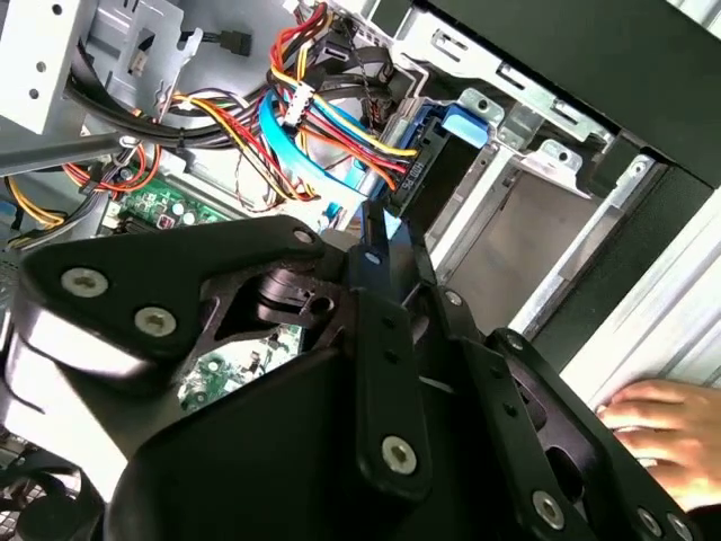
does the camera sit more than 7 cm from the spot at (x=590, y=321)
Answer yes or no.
Yes.
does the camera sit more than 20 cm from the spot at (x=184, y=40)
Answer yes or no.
Yes.
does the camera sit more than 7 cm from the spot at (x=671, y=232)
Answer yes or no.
Yes.
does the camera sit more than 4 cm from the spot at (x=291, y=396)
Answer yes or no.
Yes.
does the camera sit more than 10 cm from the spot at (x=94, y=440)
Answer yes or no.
No.
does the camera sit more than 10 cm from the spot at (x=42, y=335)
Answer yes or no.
No.
